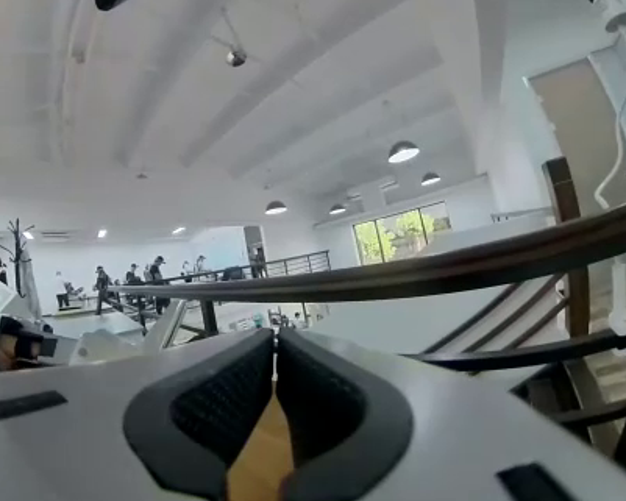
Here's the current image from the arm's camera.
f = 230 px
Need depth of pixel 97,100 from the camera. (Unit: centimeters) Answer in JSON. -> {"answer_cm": 208.3}
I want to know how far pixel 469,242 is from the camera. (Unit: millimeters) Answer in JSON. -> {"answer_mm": 1596}
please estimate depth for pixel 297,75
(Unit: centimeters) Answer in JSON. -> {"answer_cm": 292.3}
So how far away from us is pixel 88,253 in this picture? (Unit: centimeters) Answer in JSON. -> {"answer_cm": 425.4}
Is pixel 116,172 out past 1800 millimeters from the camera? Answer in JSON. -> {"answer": true}
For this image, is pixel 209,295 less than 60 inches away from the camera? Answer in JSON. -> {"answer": true}
